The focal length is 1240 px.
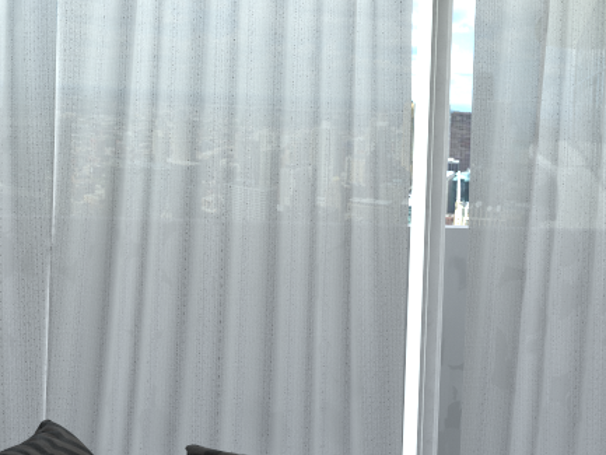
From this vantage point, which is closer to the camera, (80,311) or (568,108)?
(80,311)

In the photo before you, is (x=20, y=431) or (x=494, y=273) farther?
(x=494, y=273)

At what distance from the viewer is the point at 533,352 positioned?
399cm

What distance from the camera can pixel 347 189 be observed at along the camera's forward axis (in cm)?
379

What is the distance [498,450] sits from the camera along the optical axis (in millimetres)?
3943

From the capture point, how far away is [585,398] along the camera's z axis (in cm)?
406

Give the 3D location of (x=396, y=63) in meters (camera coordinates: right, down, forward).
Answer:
(0.29, -0.51, 3.86)

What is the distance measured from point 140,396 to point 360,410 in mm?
699

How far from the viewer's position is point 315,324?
12.6 feet

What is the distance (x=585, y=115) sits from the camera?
157 inches

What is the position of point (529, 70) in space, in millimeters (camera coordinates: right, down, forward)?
(706, -490, 3898)

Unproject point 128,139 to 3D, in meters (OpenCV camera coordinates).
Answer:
(-0.52, -0.26, 3.65)

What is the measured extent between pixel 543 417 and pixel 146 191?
149cm

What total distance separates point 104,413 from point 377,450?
88 centimetres

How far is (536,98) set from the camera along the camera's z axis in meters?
3.88

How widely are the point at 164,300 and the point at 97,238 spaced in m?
0.28

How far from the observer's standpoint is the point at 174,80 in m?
3.71

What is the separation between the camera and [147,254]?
3667 mm

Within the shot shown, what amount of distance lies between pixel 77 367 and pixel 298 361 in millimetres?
679

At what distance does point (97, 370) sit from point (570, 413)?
1518 mm

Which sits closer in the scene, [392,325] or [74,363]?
[74,363]
